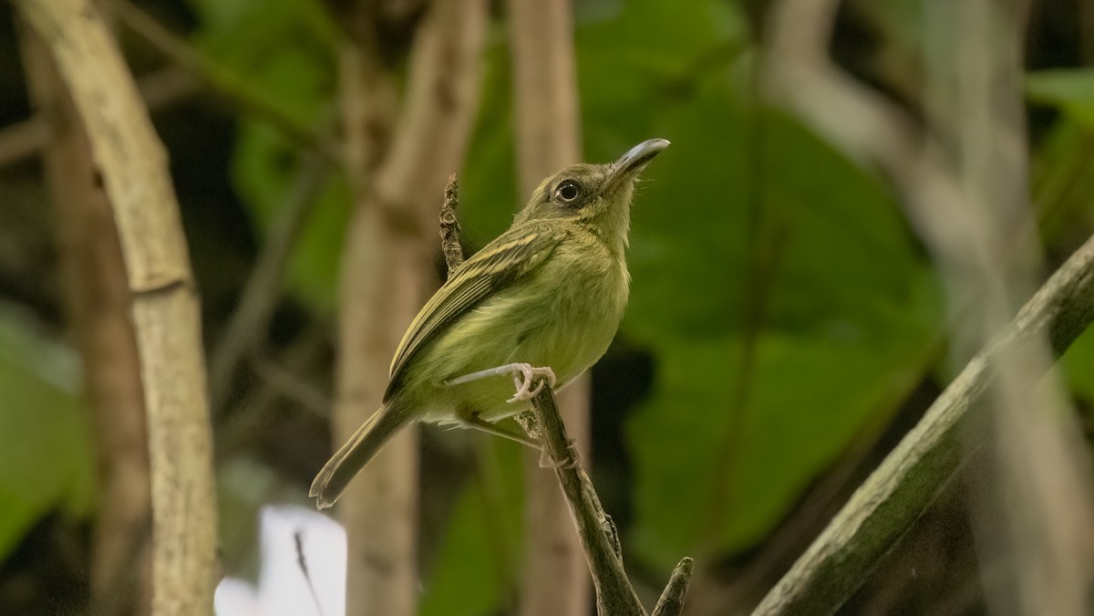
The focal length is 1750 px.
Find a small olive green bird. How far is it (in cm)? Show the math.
Position in the image: (510, 314)
Edges: (321, 507), (665, 142)
Apparent size = sqrt((665 - 321)^2 + (507 - 142)^2) = 502 px
Real size ≈ 11.3 cm
Depth = focal length * real size / apparent size = 1750 * 11.3 / 502 = 39.4 cm
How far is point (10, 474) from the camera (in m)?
0.494
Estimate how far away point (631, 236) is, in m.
0.419
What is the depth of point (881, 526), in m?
0.368
